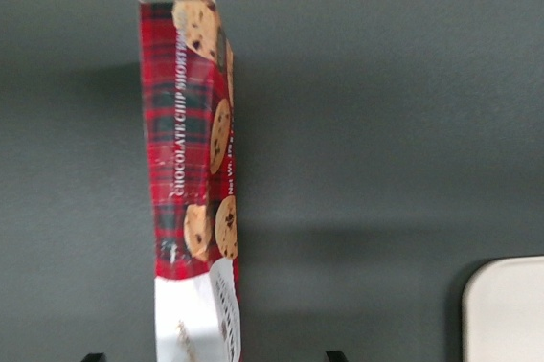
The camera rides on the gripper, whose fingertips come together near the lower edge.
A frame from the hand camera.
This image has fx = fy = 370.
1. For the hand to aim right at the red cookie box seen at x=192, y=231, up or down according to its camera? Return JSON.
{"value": "up"}
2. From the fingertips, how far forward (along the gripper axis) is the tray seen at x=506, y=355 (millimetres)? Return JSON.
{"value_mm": 112}
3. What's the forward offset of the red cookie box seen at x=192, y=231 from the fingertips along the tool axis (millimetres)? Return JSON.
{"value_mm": 39}
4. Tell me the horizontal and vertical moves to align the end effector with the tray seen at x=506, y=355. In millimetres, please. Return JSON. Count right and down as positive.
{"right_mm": 218, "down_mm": 61}
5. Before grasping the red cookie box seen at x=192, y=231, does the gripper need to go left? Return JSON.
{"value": true}
